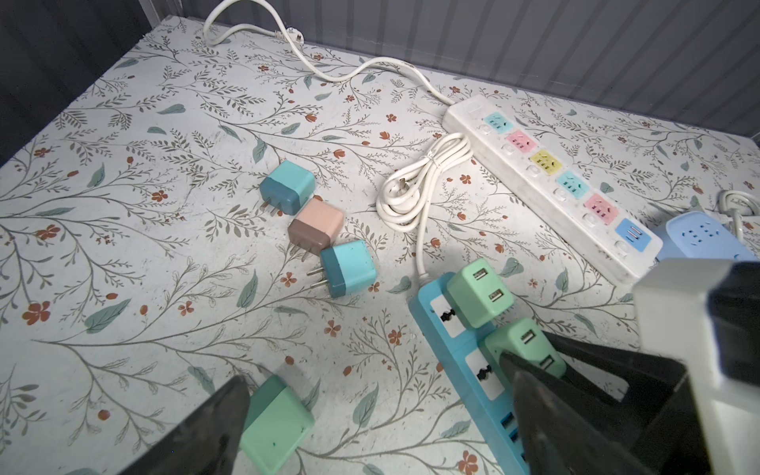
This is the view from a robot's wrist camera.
Q: Using a heat-style depth colormap where near is light and far is dark, would the white power strip or the green plug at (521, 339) be the darker patch? Answer the green plug or the white power strip.
A: The white power strip
Q: Does the white power strip come after or before the image centre in a left-to-right scan?
A: After
Q: Which side edge of the image, right or left, would the white power strip reach first if pushed sideways along the shortest route out?
A: Right
Q: For the green plug to stay on its side of the gripper but get farther away, must it move right or left in the camera's view?
A: Right
